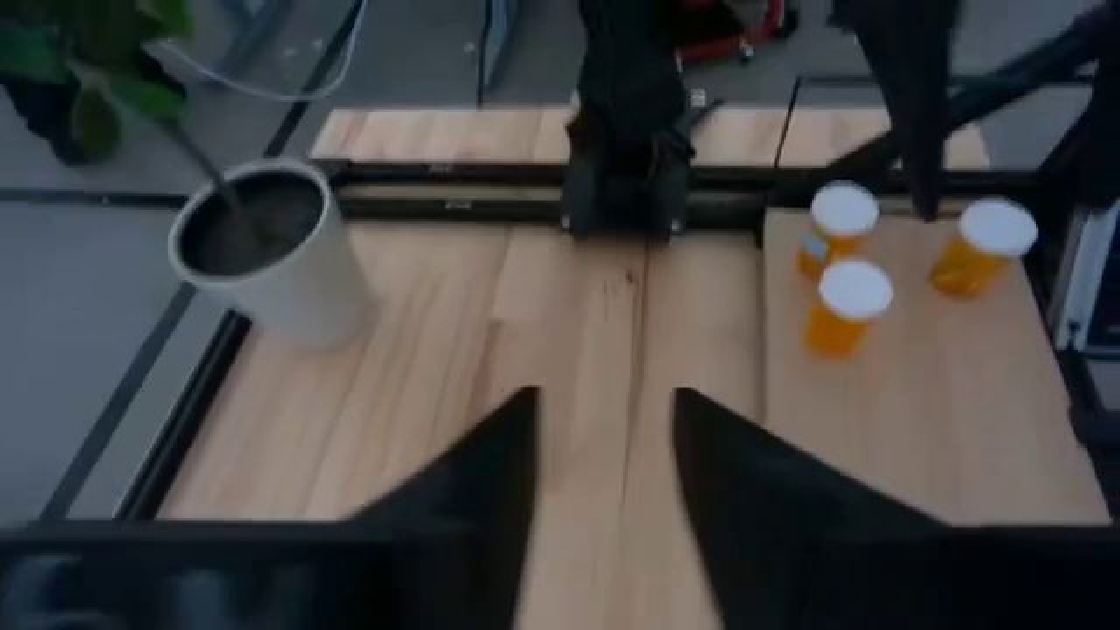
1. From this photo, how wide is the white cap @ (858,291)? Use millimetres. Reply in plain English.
From the image, the width of the white cap @ (858,291) is estimated at 46mm.
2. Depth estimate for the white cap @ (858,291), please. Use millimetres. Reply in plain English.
The white cap @ (858,291) appears at a camera distance of 383mm.
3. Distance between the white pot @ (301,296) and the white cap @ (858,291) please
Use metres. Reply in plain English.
The 3D distance between the white pot @ (301,296) and the white cap @ (858,291) comes to 0.425m.
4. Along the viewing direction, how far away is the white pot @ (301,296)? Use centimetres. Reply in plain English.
The distance between the lens and the white pot @ (301,296) is 46.7cm.
